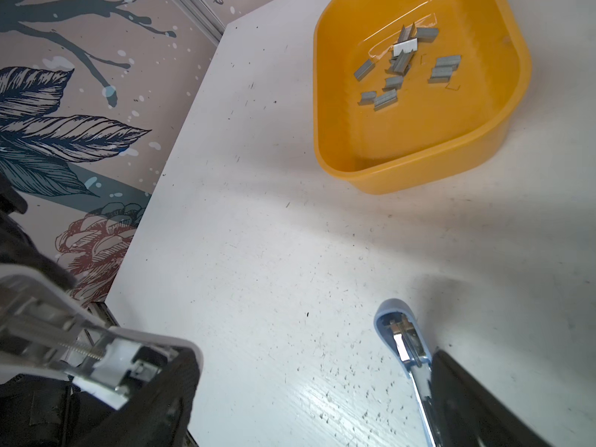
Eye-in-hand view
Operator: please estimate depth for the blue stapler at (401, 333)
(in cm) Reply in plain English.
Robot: In camera coordinates, the blue stapler at (401, 333) has a depth of 17.4 cm.
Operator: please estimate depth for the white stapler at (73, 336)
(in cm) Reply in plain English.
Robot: In camera coordinates, the white stapler at (73, 336) has a depth of 8.4 cm.
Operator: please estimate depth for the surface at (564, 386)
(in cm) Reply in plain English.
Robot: In camera coordinates, the surface at (564, 386) has a depth of 14.3 cm.
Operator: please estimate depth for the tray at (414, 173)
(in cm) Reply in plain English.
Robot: In camera coordinates, the tray at (414, 173) has a depth of 19.7 cm.
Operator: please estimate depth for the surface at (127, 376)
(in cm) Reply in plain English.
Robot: In camera coordinates, the surface at (127, 376) has a depth of 8.8 cm.
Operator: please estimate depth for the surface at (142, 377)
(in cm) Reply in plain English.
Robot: In camera coordinates, the surface at (142, 377) has a depth of 8.8 cm.
